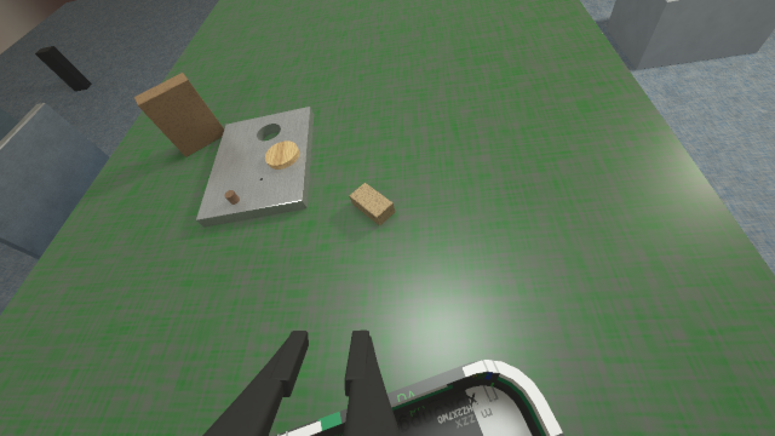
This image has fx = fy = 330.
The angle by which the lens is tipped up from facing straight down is 36°.
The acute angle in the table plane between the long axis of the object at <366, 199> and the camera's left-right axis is 47°.
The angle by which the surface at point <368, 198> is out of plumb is 90°.
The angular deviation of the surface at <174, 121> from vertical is 0°.
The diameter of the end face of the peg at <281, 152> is 2 inches.
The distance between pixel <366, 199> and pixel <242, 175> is 8 inches.
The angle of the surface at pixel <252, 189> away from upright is 90°.
